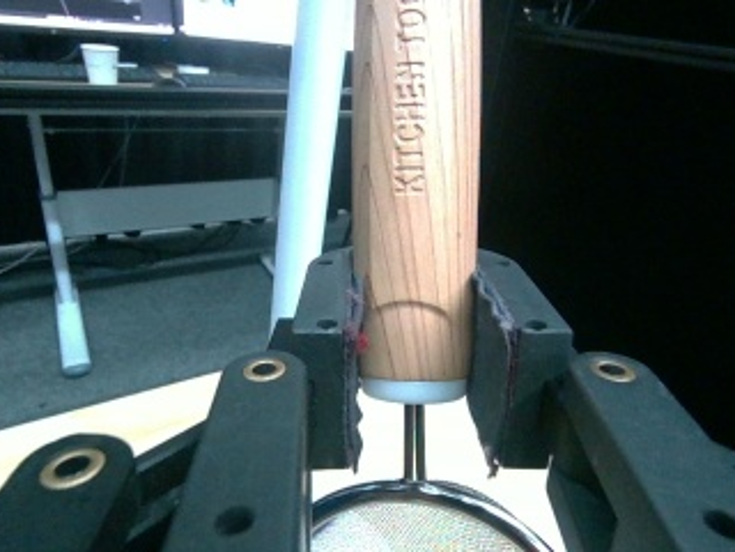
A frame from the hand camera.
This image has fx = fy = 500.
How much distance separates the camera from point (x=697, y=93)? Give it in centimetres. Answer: 107.5
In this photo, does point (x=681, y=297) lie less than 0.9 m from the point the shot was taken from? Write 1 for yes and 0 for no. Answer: 0
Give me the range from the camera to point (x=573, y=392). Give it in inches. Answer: 2.8
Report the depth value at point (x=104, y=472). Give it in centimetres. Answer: 5.6
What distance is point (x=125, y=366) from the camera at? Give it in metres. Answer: 1.429
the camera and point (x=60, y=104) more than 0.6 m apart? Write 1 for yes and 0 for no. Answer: 1
